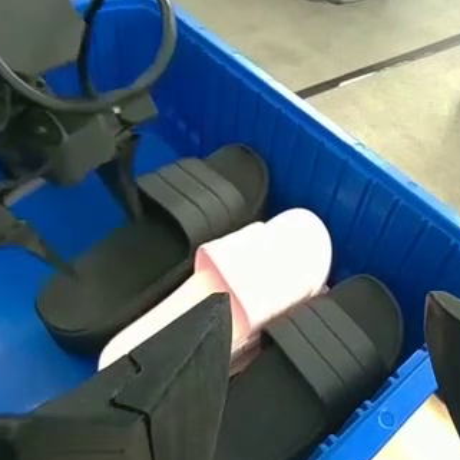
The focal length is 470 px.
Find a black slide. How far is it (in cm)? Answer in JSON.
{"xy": [149, 248], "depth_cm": 45.4}
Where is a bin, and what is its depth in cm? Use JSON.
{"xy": [454, 255], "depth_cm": 39.9}
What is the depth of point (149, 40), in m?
0.619
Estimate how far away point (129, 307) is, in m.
0.419
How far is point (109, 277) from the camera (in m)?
0.434
